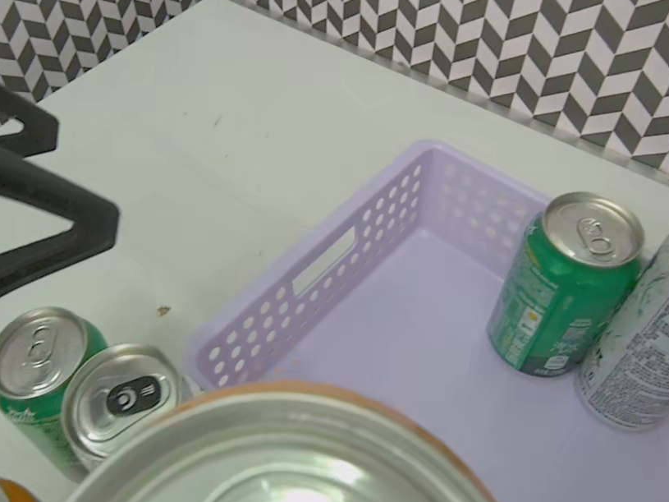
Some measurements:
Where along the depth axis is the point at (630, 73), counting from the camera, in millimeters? 520 mm
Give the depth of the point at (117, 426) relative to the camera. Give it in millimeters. 222 mm
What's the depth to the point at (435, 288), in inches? 17.7 in
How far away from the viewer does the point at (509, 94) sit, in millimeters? 595 mm
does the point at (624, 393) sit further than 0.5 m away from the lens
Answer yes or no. no
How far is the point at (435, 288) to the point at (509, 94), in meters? 0.244 m
